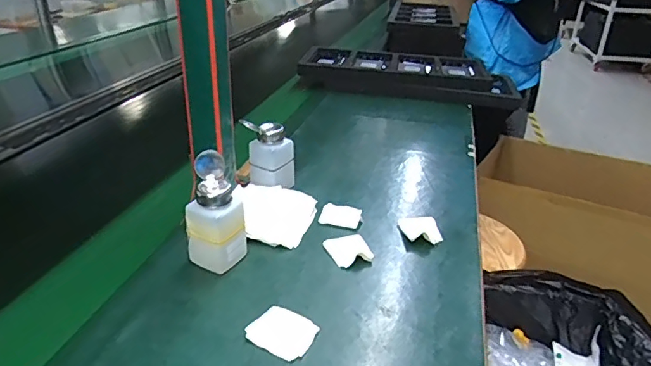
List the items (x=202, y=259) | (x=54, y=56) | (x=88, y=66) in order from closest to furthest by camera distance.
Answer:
(x=202, y=259) < (x=54, y=56) < (x=88, y=66)

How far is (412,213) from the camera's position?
0.70 metres

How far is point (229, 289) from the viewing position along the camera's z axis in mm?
536

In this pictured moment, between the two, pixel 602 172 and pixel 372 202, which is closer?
pixel 372 202

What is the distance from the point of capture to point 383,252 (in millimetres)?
603

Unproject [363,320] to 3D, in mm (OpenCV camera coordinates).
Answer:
(40, 144, 504)

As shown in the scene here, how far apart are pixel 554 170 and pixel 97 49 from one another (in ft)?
6.72

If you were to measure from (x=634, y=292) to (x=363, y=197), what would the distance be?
91.5 centimetres

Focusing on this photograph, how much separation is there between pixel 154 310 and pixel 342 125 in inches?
23.72

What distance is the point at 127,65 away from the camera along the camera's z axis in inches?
93.01

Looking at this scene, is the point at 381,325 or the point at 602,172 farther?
the point at 602,172

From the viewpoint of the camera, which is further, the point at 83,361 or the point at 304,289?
the point at 304,289

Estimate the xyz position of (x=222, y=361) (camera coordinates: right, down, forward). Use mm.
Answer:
(-95, 166, 446)

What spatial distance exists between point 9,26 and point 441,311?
215.2 cm

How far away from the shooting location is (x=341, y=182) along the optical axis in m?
0.77

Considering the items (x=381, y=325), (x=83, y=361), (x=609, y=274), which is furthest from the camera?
(x=609, y=274)

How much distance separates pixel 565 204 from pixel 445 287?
80.2 centimetres

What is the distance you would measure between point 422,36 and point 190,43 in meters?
1.01

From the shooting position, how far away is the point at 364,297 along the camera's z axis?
53.3 centimetres

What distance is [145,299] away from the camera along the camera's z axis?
1.670 feet

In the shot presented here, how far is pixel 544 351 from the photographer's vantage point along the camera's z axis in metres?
0.78

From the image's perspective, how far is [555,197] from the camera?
1205 mm

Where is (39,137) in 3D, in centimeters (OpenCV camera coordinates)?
(-53.1, -8.4, 89.3)
